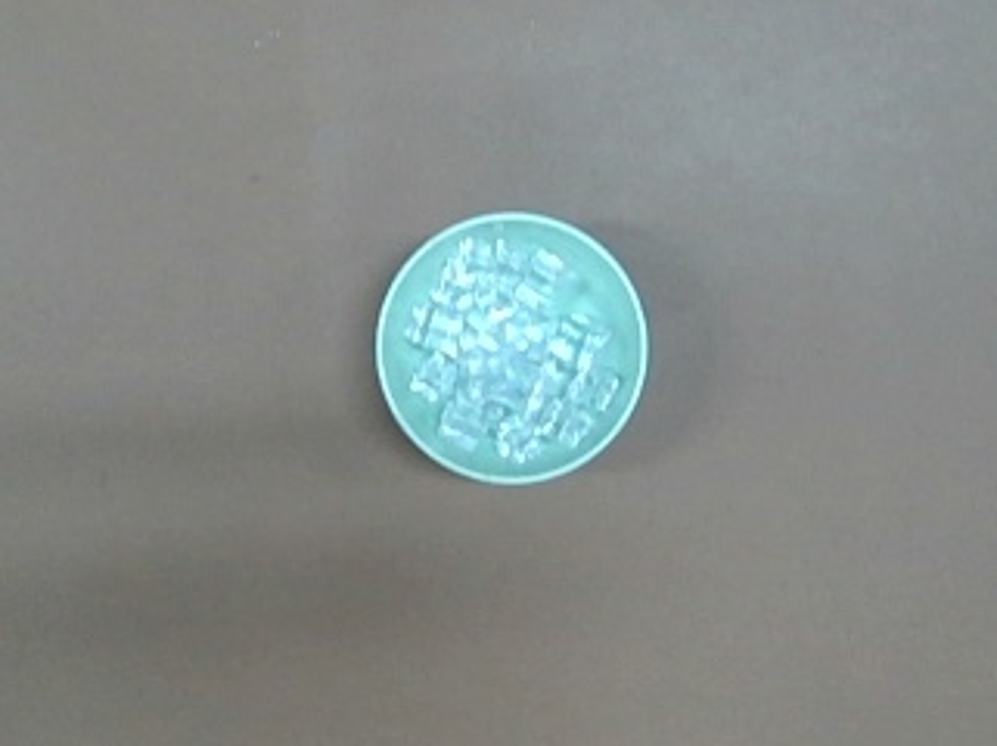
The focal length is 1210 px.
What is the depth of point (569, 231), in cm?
60.0
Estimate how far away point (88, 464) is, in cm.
66.9
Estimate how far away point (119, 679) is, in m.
0.682
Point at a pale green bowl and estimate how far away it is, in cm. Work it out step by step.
Position in the image: (529, 424)
Edges: (416, 254), (608, 445)
Span in the image = sqrt((608 - 416)**2 + (445 - 254)**2) = 271 px
Physical span ~ 13.7 cm
Depth = focal length * physical span / span in the image = 1210 * 13.7 / 271 = 61.2 cm
